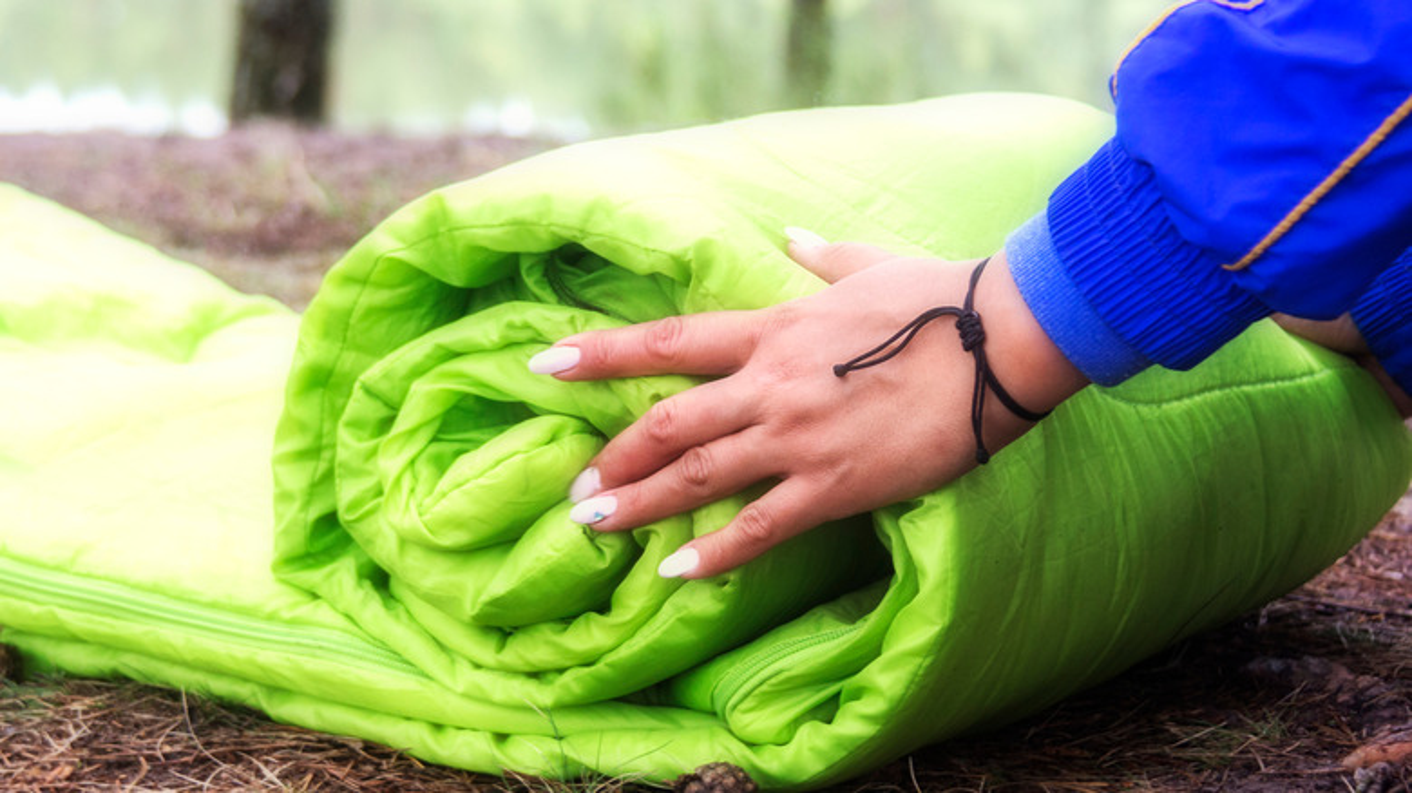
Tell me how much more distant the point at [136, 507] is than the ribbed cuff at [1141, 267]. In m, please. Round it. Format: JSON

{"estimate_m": 0.23}

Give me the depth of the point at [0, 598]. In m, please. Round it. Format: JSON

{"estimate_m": 0.90}

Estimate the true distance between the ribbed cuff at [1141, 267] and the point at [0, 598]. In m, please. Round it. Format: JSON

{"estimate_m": 0.53}

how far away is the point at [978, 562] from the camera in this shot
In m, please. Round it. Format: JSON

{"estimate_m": 0.72}

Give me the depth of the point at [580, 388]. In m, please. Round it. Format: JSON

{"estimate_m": 0.78}

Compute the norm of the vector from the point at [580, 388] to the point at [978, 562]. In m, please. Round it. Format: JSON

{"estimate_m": 0.17}

